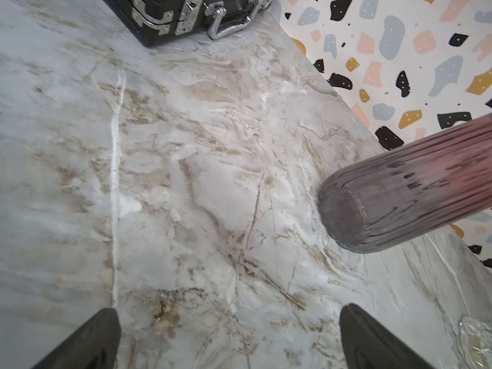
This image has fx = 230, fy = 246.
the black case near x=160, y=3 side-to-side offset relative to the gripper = 6.4 cm to the left
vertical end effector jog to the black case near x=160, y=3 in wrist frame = 13.4 cm up
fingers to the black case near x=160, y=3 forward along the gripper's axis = 20.6 cm
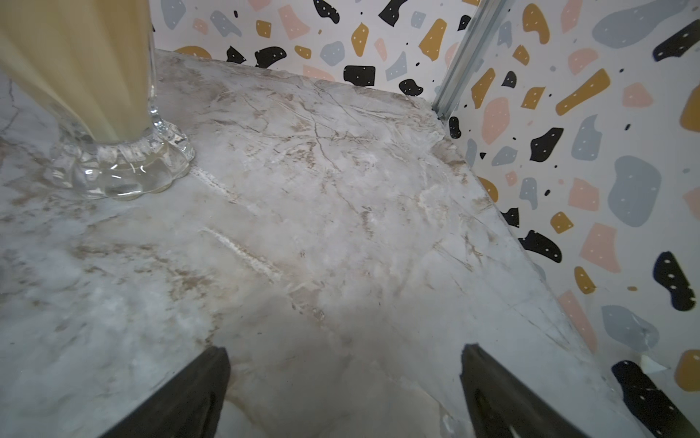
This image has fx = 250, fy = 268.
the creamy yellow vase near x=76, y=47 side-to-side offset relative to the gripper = 13.5 cm to the left
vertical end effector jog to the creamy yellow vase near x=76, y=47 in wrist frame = 10.4 cm up
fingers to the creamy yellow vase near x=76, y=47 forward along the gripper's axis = 8.1 cm
